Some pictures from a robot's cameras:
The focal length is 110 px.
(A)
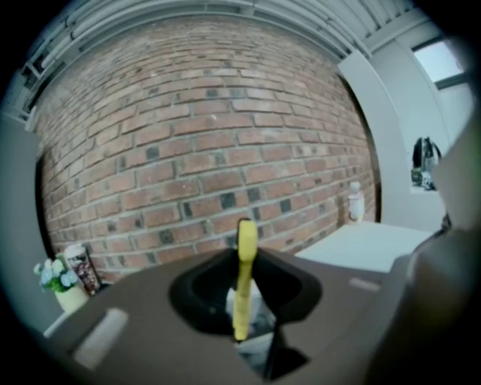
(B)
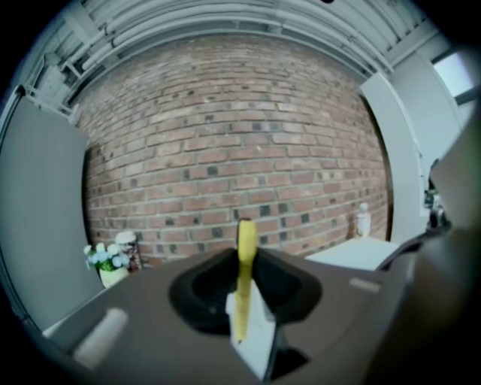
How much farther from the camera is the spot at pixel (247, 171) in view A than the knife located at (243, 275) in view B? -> 8.7 in
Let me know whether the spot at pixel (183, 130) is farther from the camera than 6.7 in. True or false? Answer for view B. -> true
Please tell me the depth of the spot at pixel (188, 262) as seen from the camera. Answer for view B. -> 2.5 in
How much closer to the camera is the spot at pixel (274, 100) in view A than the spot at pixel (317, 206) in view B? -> 4.0 in
